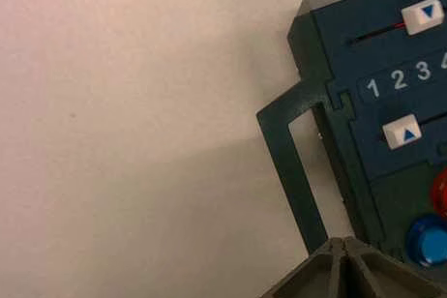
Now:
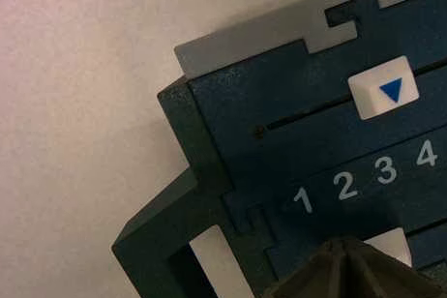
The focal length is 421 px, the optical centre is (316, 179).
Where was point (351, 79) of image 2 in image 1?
[403, 10]
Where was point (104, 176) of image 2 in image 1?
[217, 114]
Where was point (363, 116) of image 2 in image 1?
[410, 32]
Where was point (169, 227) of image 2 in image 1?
[292, 102]
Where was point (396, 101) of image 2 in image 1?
[430, 22]
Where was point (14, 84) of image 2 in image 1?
[167, 47]
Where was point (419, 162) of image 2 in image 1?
[443, 66]
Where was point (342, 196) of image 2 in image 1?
[396, 87]
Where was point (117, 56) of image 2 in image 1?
[236, 30]
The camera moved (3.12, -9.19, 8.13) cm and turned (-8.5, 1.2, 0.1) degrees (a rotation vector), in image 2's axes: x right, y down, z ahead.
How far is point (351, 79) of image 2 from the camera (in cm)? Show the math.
In image 1: (403, 10)
Lens distortion: small
Without the rotation = (403, 10) rotated by (8.5, -1.2, -0.1) degrees = (400, -67)
Parallax in y = -67 - 79 = -146 px
Pixels from centre = -67 - 179 = -246 px
Depth = (focal length * move down - pixels from centre * move ahead) / parallax = (421 * (-9.19) - (-246) * 8.13) / (-146) = (-3868.99 - (-1999.98)) / (-146) = -1869.01 / (-146) = 12.8 cm
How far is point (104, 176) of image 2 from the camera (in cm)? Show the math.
In image 1: (217, 114)
Lens distortion: small
Without the rotation = (217, 114) rotated by (8.5, -1.2, -0.1) degrees = (204, 48)
Parallax in y = 48 - 176 = -128 px
Pixels from centre = 48 - 179 = -131 px
Depth = (focal length * move down - pixels from centre * move ahead) / parallax = (421 * (-9.19) - (-131) * 8.13) / (-128) = (-3868.99 - (-1065.03)) / (-128) = -2803.96 / (-128) = 21.9 cm
